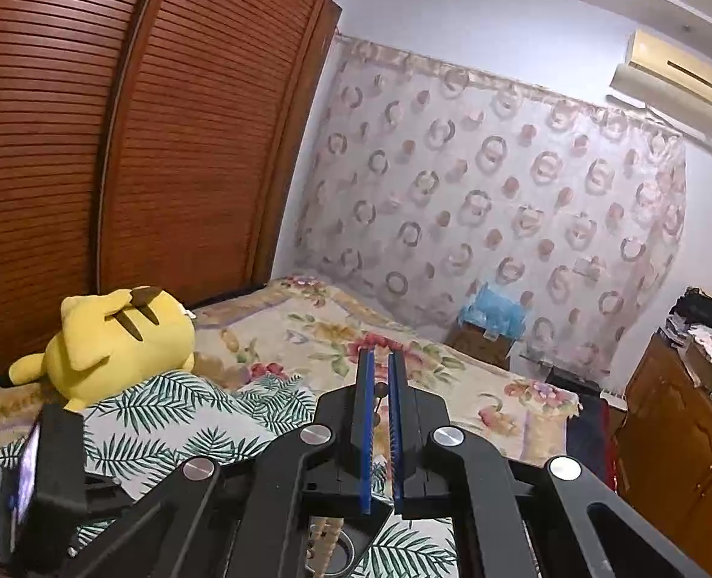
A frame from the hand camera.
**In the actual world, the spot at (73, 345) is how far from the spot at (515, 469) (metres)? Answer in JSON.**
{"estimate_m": 0.8}

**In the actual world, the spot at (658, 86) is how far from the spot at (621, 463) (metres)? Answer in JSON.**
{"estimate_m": 2.0}

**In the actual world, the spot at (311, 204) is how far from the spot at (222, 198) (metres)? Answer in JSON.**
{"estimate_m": 1.2}

